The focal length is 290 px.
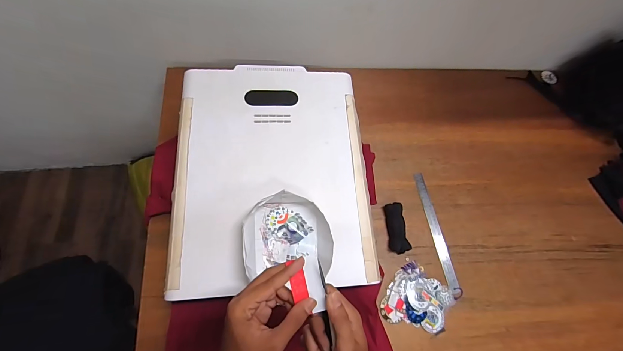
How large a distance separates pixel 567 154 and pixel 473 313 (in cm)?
64.5

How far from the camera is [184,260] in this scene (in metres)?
0.54

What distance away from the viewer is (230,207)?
23.10 inches

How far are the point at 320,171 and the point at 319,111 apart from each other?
5.93 inches

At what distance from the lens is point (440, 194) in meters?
0.84

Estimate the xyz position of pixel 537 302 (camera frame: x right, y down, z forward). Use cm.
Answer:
(58.7, 33.1, 76.1)

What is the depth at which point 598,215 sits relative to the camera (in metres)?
0.89

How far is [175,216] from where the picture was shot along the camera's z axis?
0.57 metres

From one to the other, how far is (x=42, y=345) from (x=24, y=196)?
3.338 feet

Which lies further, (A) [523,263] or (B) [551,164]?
(B) [551,164]

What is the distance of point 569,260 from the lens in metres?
0.81

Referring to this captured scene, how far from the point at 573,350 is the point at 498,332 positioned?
20.5 centimetres

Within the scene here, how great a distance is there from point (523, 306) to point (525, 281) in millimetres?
65

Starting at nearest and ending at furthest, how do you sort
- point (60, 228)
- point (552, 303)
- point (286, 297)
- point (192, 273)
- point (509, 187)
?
point (286, 297) < point (192, 273) < point (552, 303) < point (509, 187) < point (60, 228)

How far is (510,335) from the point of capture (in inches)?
28.73

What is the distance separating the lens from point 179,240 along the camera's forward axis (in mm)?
555

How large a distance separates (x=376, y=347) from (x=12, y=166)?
1.97 meters

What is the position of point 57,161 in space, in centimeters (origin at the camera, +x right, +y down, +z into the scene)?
(-138.0, -7.6, 158.6)

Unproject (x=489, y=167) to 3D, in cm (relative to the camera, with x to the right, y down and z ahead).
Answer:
(55.6, -2.6, 91.1)

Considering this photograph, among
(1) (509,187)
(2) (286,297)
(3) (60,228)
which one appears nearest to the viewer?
(2) (286,297)

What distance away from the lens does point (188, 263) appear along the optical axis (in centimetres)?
54.3

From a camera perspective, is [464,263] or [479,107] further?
[479,107]

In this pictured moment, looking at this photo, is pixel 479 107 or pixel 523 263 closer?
pixel 523 263
